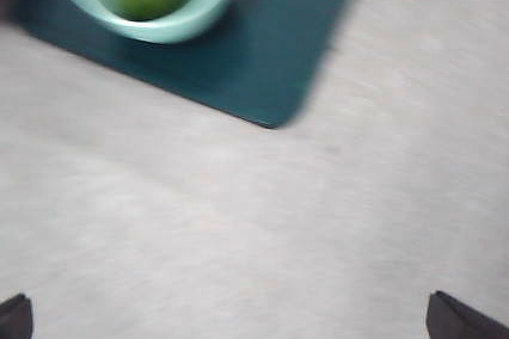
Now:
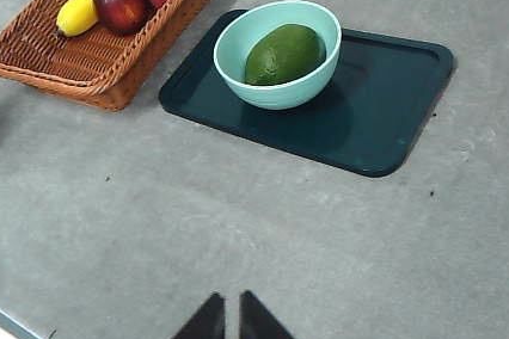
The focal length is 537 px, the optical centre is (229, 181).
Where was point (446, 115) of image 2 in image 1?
[349, 51]
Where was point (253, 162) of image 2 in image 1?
[139, 108]
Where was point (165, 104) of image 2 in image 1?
[19, 23]
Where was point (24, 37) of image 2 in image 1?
out of view
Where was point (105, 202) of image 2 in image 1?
out of view
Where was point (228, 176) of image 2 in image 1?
[110, 125]
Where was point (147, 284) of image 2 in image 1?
[26, 264]
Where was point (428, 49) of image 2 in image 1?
out of view
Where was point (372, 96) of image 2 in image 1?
[271, 23]
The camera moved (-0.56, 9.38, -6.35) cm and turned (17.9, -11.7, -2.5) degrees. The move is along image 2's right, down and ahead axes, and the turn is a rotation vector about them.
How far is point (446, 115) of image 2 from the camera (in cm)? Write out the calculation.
Match in image 1: (349, 51)
Lens distortion: small
With the camera's turn undone = (349, 51) rotated by (-17.9, 11.7, 2.5) degrees = (470, 227)
Shift in y = 227 - 115 = 112 px
Pixels from centre = 227 - 181 = 46 px
Depth = (focal length × move down - pixels from centre × move ahead) / shift = (537 × 9.38 - 46 × (-6.35)) / 112 = (5037.06 - (-292.1)) / 112 = 5329.16 / 112 = 47.6 cm
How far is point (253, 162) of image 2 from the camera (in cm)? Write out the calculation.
Match in image 1: (139, 108)
Lens distortion: small
With the camera's turn undone = (139, 108) rotated by (-17.9, 11.7, 2.5) degrees = (250, 276)
Shift in y = 276 - 162 = 114 px
Pixels from centre = 276 - 181 = 95 px
Depth = (focal length × move down - pixels from centre × move ahead) / shift = (537 × 9.38 - 95 × (-6.35)) / 114 = (5037.06 - (-603.25)) / 114 = 5640.31 / 114 = 49.5 cm
